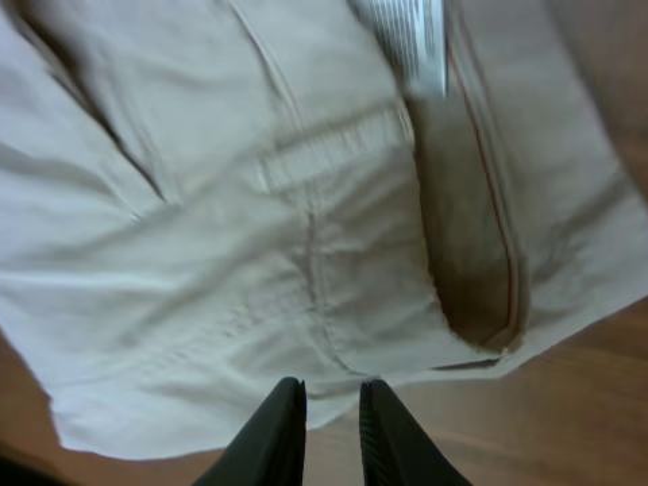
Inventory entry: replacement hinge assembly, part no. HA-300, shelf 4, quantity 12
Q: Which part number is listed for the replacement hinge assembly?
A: HA-300
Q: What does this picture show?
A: A pale, light-coloured garment lies spread on a brown surface, with two black gripper fingers pointing at its edge.
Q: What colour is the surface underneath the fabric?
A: Brown
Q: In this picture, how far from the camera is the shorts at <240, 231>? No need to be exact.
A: About 9in.
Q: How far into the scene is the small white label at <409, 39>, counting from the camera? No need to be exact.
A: About 7in.
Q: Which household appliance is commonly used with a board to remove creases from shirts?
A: An iron
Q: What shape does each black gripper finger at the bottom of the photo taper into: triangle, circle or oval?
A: Triangle
